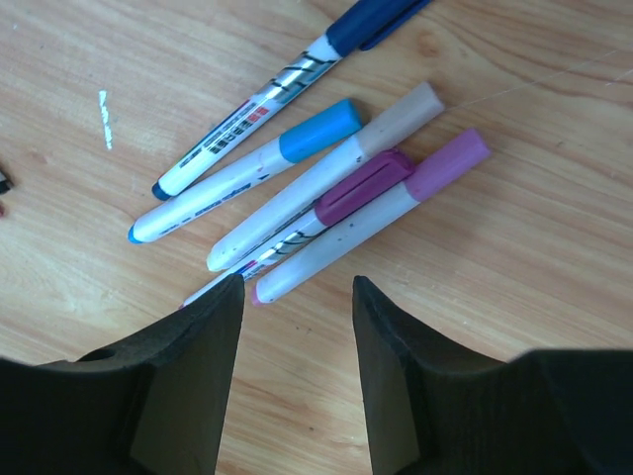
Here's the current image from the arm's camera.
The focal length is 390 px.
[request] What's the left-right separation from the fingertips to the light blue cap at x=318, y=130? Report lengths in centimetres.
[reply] right: 0.8 cm
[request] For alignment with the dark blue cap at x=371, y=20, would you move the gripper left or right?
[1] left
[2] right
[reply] [2]
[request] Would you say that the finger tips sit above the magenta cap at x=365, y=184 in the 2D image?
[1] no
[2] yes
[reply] [1]
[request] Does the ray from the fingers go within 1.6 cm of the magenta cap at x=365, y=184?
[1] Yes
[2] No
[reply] [2]
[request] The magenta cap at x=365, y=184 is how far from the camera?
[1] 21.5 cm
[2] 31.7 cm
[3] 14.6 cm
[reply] [3]
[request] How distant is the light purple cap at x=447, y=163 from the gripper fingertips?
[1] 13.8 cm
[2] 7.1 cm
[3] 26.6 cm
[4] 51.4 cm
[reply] [2]
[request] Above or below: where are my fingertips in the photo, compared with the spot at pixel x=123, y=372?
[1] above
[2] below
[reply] [1]
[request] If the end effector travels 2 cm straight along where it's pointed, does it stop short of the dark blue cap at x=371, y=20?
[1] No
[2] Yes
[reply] [2]
